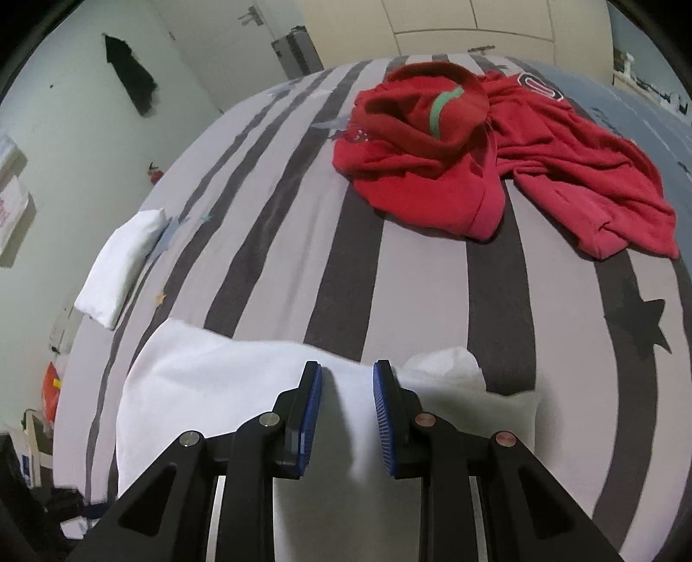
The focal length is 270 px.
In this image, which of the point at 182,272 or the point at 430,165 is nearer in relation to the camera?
the point at 430,165

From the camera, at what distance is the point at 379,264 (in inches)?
7.20

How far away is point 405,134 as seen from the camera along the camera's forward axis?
0.175 metres

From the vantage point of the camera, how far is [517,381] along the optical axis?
11.8cm

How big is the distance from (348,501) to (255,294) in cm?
16.2

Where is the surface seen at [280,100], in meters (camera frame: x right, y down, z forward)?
(-0.163, -0.478, 0.501)

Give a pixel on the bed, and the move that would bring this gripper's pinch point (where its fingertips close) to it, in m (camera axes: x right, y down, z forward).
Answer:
(414, 276), offset (0.041, -0.051, 0.040)

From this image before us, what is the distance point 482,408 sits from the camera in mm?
106

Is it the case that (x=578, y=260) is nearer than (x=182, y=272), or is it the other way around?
(x=578, y=260)

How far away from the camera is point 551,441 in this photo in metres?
0.095

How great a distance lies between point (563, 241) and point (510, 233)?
0.043 metres

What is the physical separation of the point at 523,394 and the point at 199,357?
0.197 m

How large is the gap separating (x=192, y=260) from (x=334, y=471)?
260 millimetres

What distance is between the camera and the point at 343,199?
230 millimetres

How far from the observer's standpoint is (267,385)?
0.140 meters

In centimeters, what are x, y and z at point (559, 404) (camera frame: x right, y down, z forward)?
(11.2, 5.6, 10.3)

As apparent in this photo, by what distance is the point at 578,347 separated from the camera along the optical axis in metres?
0.112

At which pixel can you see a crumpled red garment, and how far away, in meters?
(484, 159), 0.168 meters

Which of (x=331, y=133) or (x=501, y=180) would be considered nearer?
(x=501, y=180)
